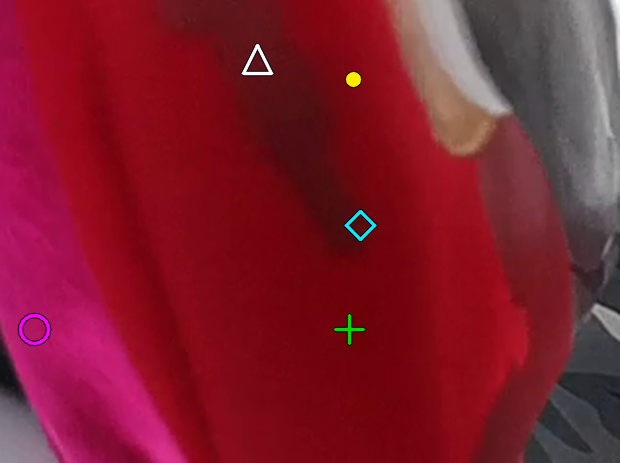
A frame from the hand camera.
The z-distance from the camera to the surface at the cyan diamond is 3 inches.
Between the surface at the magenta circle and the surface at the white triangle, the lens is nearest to the surface at the white triangle.
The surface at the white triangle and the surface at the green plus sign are 1 inch apart.
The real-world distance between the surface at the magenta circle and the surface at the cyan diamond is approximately 2 inches.
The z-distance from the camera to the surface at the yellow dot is 3 inches.
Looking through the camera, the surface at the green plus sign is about 3 inches away.
